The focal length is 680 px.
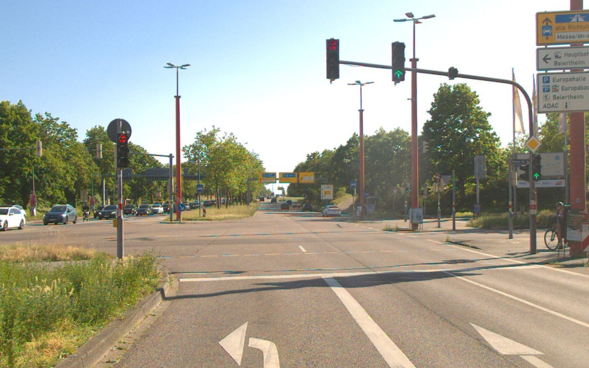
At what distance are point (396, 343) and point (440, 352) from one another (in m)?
0.55

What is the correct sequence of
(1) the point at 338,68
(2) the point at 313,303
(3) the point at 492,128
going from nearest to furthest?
(2) the point at 313,303, (1) the point at 338,68, (3) the point at 492,128

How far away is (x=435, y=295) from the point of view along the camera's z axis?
455 inches

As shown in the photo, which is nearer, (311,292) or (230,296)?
(230,296)

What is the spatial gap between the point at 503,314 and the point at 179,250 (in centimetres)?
1463

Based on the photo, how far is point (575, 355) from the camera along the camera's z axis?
7.11 m

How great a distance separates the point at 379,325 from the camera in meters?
8.60

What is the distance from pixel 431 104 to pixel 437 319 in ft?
232

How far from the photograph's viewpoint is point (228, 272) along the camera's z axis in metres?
15.4

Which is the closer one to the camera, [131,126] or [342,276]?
[342,276]

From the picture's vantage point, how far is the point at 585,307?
1044 centimetres

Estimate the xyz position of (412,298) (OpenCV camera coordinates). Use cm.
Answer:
(194, 179, 1120)

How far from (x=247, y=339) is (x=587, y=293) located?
7.10 meters

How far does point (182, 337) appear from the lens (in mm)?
7791

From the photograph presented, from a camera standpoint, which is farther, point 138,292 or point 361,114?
point 361,114

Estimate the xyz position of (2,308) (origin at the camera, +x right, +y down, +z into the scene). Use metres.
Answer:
(-2.84, 1.15, 6.55)

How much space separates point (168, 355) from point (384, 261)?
12.6m

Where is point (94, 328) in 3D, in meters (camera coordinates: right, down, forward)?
(-2.20, 1.51, 7.43)

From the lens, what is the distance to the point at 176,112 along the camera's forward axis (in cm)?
5808

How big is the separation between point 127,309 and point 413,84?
36.4 m

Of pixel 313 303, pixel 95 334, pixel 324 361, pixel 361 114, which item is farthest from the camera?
pixel 361 114

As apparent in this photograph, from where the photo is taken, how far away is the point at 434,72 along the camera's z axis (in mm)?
21609

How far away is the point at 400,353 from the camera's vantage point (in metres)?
7.04
